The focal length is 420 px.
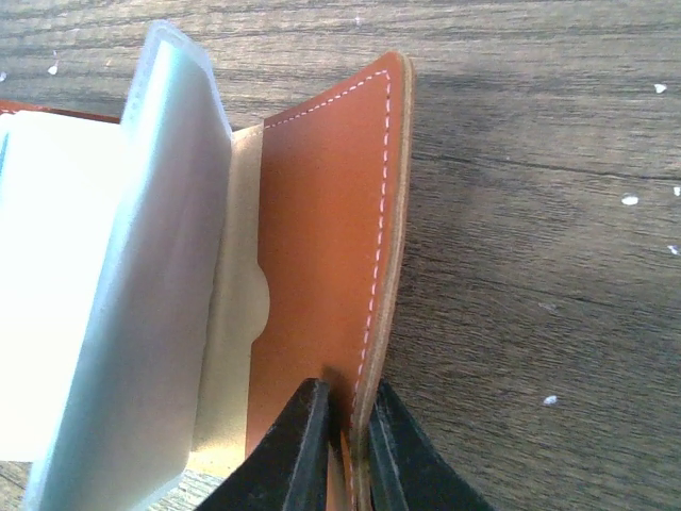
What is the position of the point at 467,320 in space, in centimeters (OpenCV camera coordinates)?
(3.2, 1.6, 10.4)

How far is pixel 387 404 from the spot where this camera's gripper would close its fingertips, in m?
0.019

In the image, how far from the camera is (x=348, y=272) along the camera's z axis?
0.099 metres

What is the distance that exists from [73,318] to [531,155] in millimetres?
133

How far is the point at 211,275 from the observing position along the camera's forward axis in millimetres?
126

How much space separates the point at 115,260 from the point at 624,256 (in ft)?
0.369

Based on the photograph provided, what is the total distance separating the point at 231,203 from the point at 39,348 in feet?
0.221

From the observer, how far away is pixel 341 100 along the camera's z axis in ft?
0.380

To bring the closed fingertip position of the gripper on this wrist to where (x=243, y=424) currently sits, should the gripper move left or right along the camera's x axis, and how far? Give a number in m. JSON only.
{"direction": "left", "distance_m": 0.030}

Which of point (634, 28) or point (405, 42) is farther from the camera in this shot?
point (405, 42)

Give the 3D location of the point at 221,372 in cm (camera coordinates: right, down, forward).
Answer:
(-3.5, 3.5, 12.6)

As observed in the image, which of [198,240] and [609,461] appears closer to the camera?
[609,461]

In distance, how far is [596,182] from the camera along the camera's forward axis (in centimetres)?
9.8

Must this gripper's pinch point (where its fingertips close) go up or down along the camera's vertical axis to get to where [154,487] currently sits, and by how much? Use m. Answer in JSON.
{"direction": "down", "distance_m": 0.028}

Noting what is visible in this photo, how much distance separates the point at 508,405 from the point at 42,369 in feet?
0.408

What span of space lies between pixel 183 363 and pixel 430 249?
2.96 inches

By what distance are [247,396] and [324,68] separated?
102 mm

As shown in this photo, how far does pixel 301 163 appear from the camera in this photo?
0.394 feet

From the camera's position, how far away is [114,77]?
0.160 m

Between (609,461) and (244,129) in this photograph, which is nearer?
(609,461)

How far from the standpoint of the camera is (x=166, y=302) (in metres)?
0.105

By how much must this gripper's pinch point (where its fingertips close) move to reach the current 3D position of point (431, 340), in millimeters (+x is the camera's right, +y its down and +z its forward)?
(22, -13, 11)

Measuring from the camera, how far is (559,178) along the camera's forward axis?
10.1cm

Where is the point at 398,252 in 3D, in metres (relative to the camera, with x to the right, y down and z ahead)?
(0.013, -0.001, 0.091)

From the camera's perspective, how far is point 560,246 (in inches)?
3.90
